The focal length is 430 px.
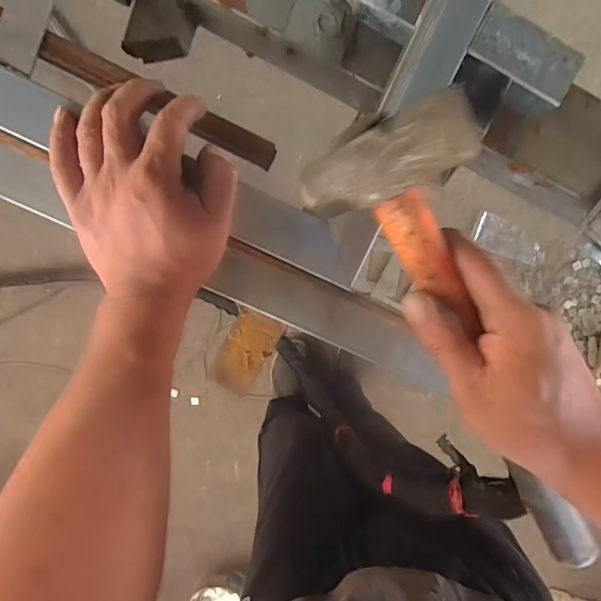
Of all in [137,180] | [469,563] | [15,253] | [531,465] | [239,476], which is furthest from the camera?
[239,476]

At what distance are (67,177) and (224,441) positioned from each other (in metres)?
1.054

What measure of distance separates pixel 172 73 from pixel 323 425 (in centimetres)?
86.5

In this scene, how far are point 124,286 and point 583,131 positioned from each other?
38.6 centimetres

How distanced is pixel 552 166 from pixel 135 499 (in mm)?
404

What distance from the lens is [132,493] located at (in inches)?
9.21

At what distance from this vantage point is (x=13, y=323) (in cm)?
115.7

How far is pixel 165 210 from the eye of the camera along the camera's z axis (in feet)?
0.902

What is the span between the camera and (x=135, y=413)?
0.253 m

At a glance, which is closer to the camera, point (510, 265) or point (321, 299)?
point (321, 299)

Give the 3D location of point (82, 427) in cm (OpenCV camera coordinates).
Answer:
(-11.9, 6.9, 23.9)

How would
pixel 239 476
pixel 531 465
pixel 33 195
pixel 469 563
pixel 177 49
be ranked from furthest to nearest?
pixel 239 476 > pixel 469 563 > pixel 177 49 > pixel 33 195 > pixel 531 465

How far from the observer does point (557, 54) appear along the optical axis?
0.313 metres

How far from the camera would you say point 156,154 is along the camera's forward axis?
27.6 cm

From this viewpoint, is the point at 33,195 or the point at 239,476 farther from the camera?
the point at 239,476

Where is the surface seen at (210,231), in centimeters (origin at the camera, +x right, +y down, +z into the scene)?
(-6.0, -4.7, 29.1)

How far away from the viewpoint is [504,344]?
0.232m

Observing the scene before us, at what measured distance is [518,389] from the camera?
224mm

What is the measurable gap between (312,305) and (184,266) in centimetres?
10.6

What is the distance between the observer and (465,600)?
430mm

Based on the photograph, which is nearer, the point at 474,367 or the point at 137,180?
the point at 474,367

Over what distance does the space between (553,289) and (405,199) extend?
1137mm

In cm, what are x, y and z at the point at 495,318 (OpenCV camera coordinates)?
(10.9, 1.0, 23.8)
